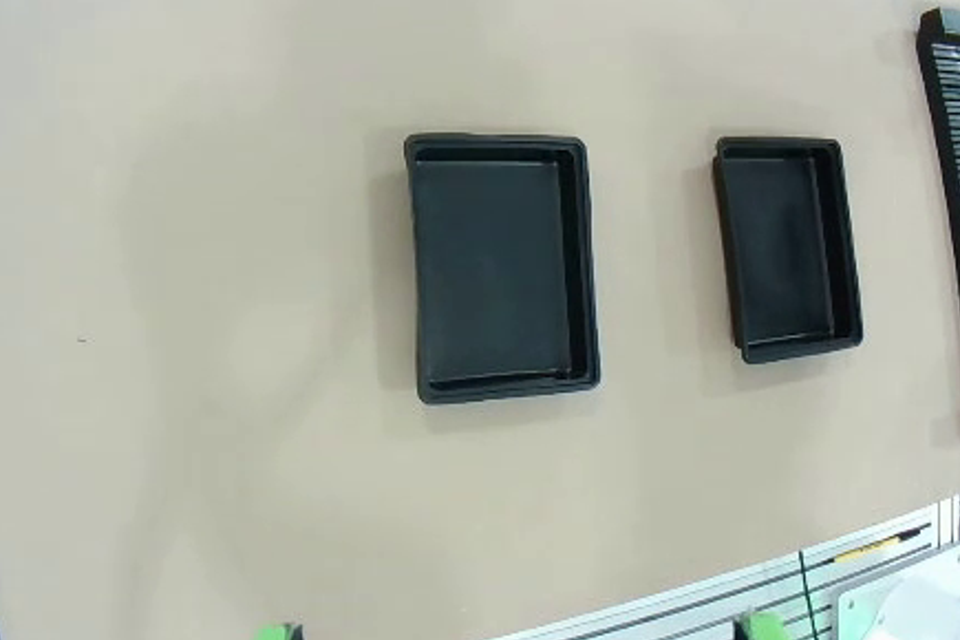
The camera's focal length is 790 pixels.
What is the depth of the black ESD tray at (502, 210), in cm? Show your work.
Physical size ≈ 19.0 cm
Edge pixels: (497, 138), (509, 396)
Apparent size = sqrt((509 - 497)^2 + (396 - 138)^2) = 258 px
Distance from the camera = focal length * physical size / apparent size = 790 * 19.0 / 258 = 58.2 cm
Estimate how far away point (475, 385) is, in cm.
57.2
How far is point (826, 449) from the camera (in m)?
0.705
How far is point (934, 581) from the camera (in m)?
0.930
